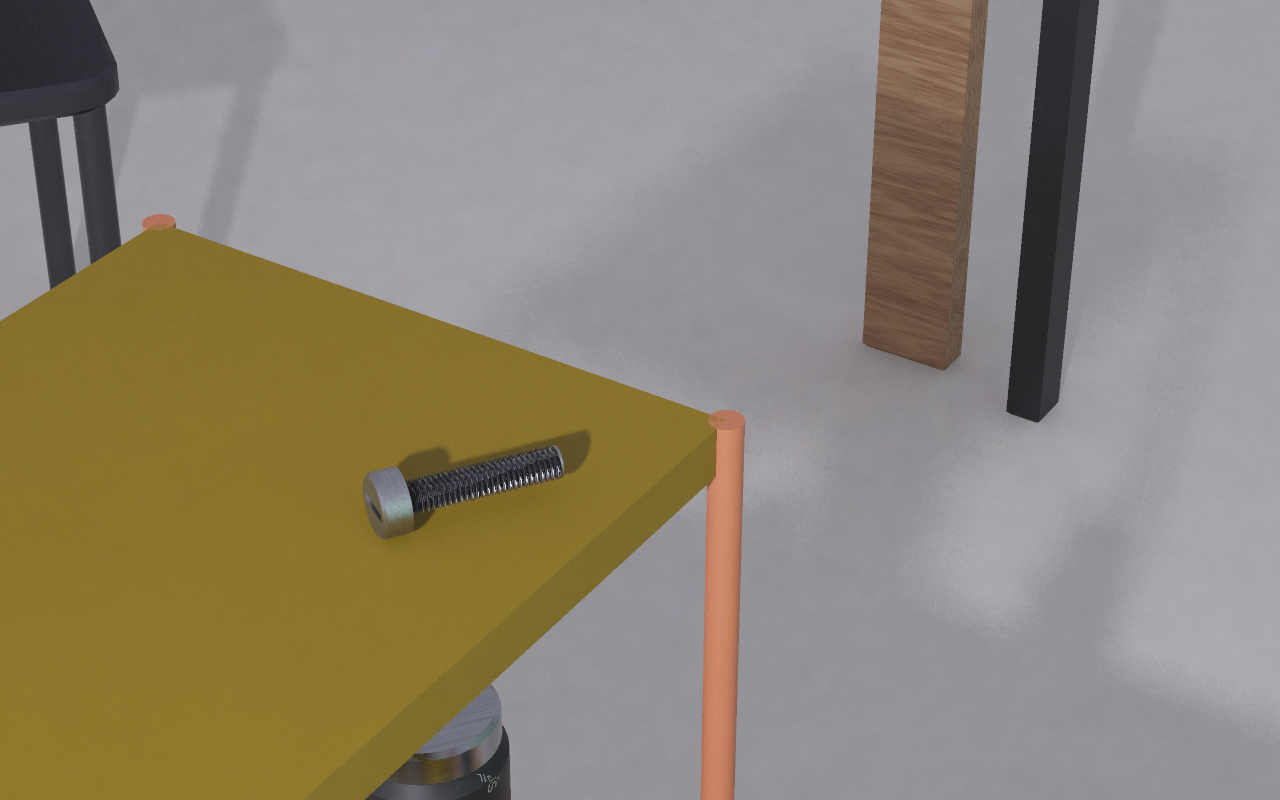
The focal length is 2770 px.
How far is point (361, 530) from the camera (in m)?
0.764
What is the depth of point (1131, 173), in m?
3.113
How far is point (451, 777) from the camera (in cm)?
100.2
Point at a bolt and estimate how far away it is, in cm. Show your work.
Position in the image: (451, 487)
Opposite edges: (366, 508), (562, 459)
Apparent span = √((562 − 366)² + (508 − 459)²) = 202 px
Physical span ≈ 5.6 cm
Depth = focal length × physical span ÷ apparent span = 2770 × 5.6 ÷ 202 = 76.8 cm
